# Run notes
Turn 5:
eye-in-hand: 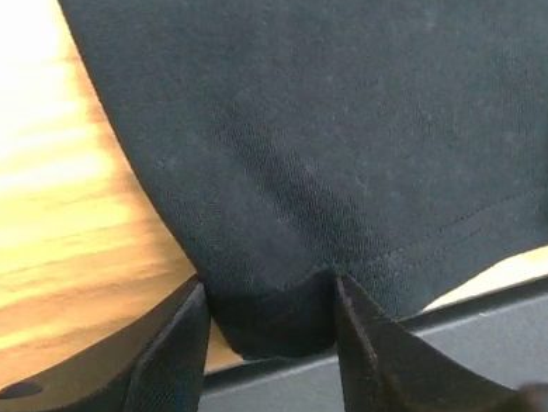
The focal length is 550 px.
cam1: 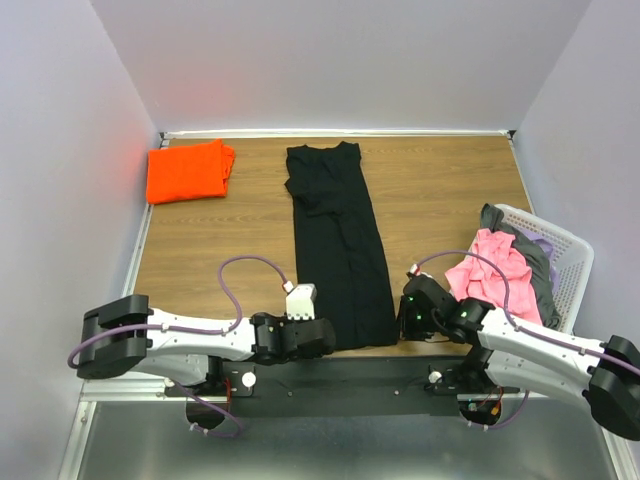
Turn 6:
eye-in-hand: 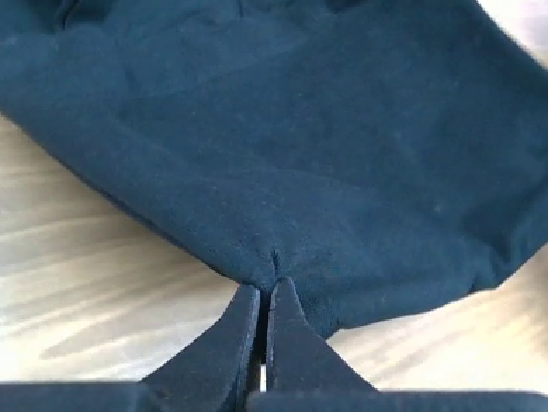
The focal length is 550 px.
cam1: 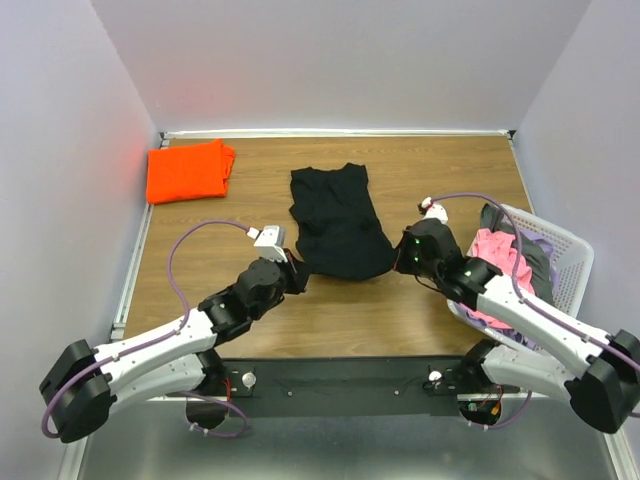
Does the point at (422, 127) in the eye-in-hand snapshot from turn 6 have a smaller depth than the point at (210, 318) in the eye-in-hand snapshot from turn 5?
No
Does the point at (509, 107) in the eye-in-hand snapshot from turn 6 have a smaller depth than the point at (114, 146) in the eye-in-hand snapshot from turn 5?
No
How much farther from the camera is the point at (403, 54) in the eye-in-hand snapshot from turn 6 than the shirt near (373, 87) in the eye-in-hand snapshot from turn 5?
14.3 centimeters
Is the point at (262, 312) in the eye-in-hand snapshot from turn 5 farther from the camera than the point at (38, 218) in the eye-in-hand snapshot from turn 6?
No
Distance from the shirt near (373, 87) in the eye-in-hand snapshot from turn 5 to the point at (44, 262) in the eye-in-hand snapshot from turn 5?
~9.4 centimeters
